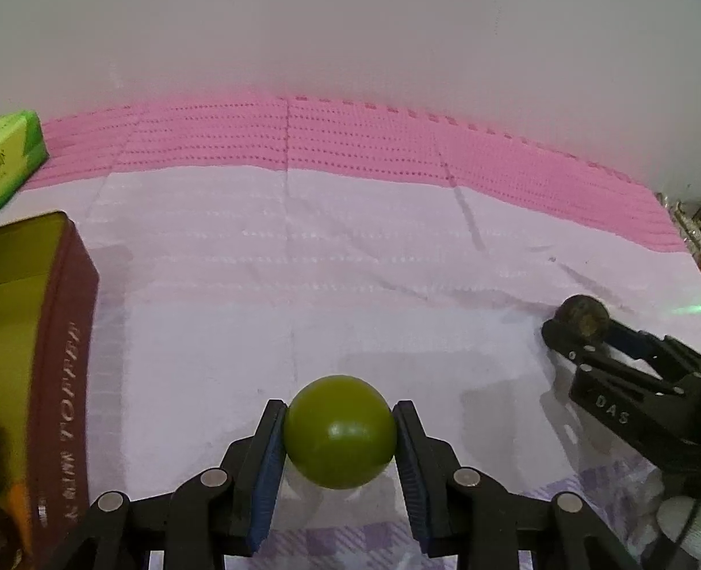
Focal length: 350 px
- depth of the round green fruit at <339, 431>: 9.3 centimetres.
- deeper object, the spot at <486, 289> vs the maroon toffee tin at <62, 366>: The spot at <486, 289>.
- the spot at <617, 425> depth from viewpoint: 11.9 centimetres.
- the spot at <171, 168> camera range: 24.9 centimetres.
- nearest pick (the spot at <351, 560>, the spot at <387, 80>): The spot at <351, 560>.
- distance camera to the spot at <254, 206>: 23.5 centimetres.
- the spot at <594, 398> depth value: 13.4 centimetres.
